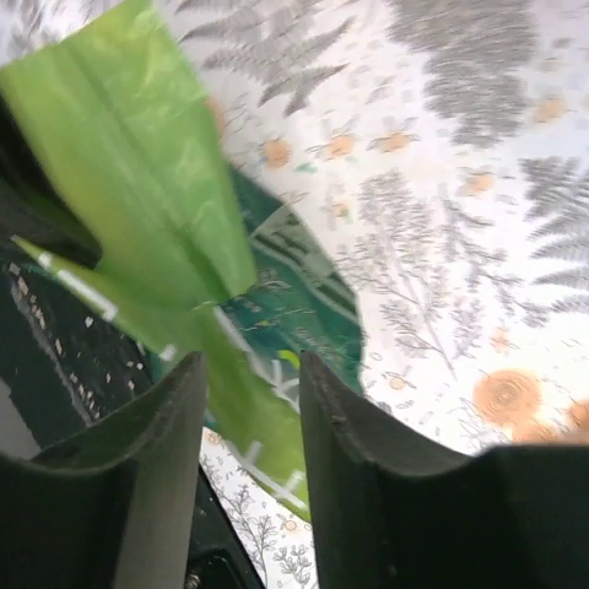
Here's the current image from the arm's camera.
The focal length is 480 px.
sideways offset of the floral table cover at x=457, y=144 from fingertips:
right by 13.0 cm
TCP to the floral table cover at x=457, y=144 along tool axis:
19.6 cm
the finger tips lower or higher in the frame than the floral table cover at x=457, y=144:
lower
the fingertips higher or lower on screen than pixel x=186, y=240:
lower
